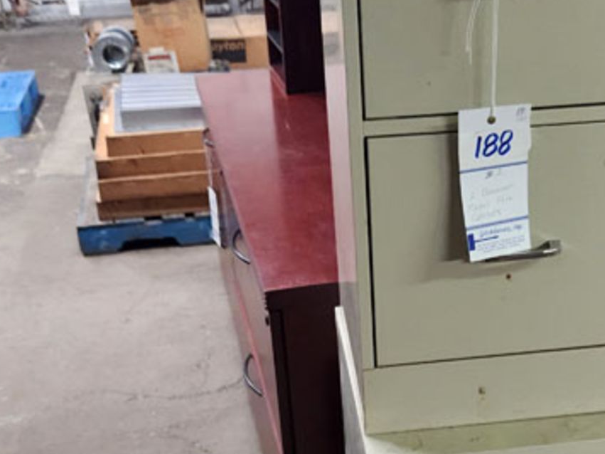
Can you tell how far the cardboard box at pixel column 170, row 8 is from the camera? Answer: approximately 15.9 feet
What is the distance between the white auction tag at pixel column 495, row 178 and the stacked file cabinet at pixel column 532, row 326, measured point to point? Answer: approximately 0.7 feet
Of the point at column 27, row 434 and the tag string at pixel column 495, row 32, which sits deeper in the scene? Answer: the point at column 27, row 434
